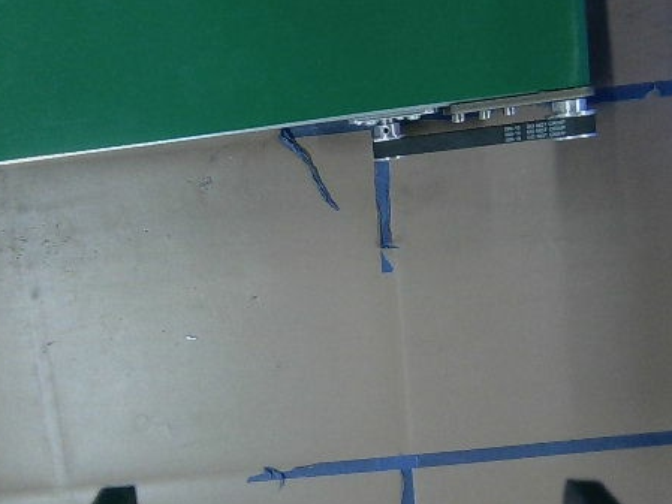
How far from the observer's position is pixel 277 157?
462mm

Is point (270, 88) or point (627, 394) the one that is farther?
point (627, 394)

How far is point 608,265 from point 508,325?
7.8 centimetres

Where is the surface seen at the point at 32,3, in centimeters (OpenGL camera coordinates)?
(-16.8, 13.8, -37.5)

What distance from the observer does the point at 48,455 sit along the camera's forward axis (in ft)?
1.611

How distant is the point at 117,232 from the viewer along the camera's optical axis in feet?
1.530

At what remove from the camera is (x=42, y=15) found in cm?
37.6

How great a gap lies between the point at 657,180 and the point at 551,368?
5.68 inches

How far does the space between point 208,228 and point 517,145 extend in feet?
0.696

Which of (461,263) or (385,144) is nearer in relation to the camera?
(385,144)

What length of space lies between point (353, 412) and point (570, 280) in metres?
0.174

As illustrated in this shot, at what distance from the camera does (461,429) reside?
497 mm

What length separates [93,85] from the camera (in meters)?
0.382

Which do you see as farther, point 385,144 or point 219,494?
point 219,494

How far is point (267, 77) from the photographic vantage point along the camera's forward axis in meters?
0.384

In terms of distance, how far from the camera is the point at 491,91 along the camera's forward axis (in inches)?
15.26

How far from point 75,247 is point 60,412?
120 millimetres

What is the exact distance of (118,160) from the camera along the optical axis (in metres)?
0.460

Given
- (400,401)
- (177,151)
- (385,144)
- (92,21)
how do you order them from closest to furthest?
(92,21) < (385,144) < (177,151) < (400,401)

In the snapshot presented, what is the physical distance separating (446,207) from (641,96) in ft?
0.469

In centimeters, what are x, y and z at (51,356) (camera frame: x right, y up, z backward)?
(-20.0, -7.4, -47.9)

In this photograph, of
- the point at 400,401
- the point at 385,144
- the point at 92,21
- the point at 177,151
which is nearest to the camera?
the point at 92,21

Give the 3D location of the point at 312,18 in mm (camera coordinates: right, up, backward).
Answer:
(-13, 128, -381)
